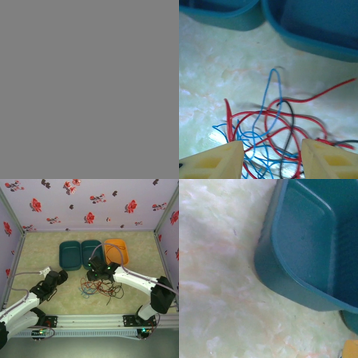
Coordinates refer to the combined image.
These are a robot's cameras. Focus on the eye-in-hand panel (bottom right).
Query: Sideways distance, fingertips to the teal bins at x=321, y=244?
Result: right: 0.106 m
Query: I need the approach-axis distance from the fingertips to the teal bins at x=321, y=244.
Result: 0.220 m
